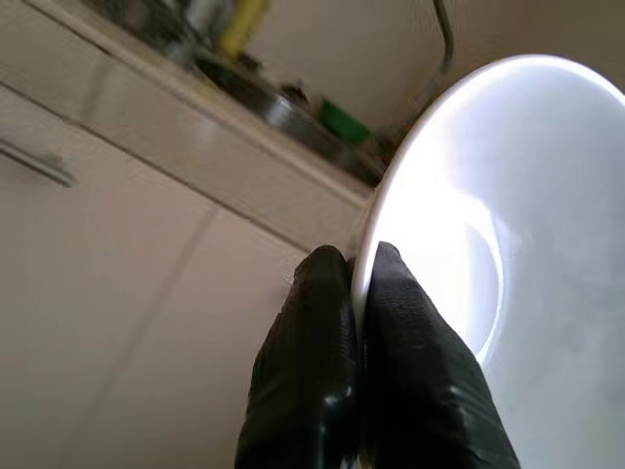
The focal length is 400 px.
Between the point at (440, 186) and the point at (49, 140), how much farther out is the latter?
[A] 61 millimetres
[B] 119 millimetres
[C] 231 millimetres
[C]
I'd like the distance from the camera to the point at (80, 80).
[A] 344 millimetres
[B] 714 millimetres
[A]
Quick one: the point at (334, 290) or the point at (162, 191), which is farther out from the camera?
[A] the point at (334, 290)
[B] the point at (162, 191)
[B]
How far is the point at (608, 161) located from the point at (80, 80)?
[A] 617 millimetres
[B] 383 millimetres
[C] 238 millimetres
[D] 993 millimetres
[B]
